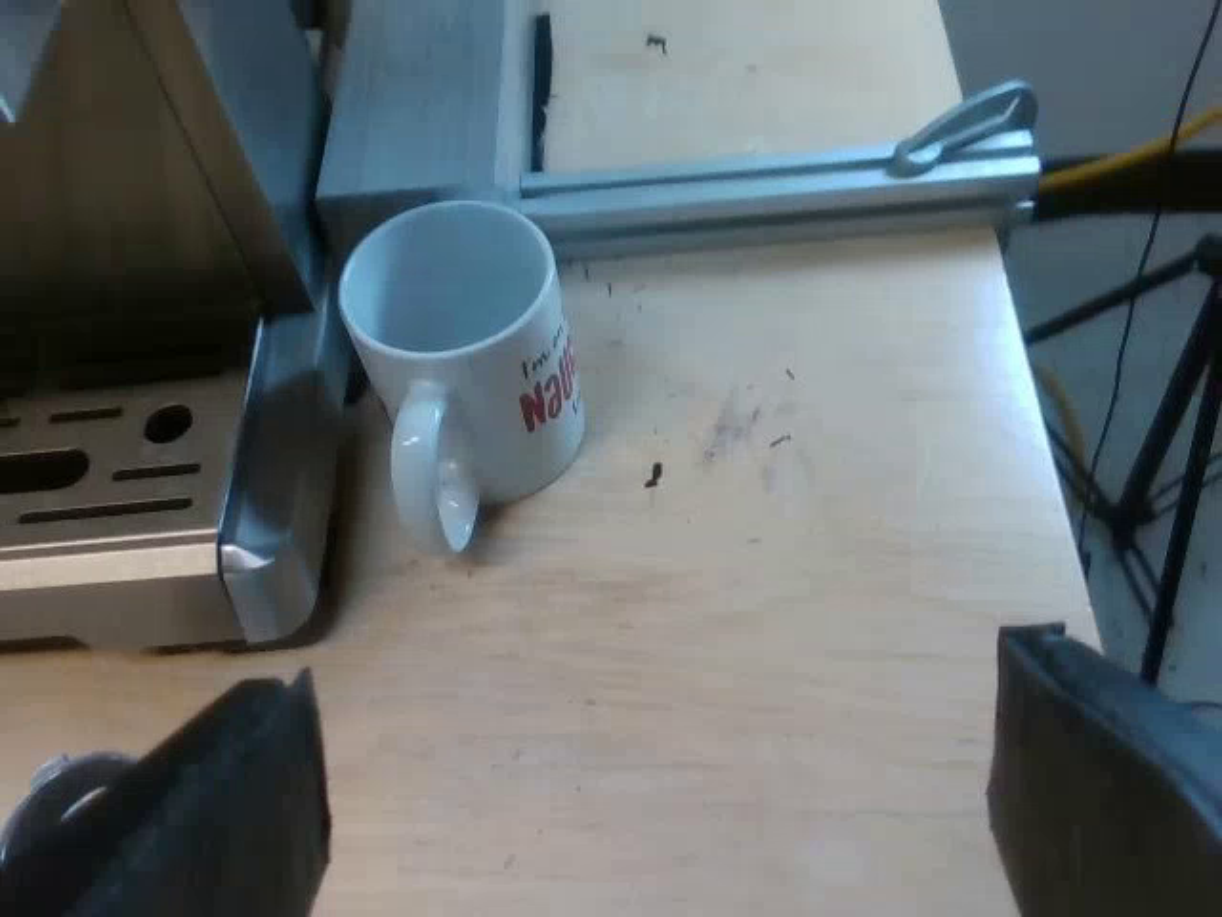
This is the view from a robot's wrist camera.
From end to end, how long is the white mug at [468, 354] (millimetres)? I'd say 122 millimetres.
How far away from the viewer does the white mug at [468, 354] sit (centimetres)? It's 41.4 centimetres away.
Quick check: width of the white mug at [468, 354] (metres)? 0.075 metres
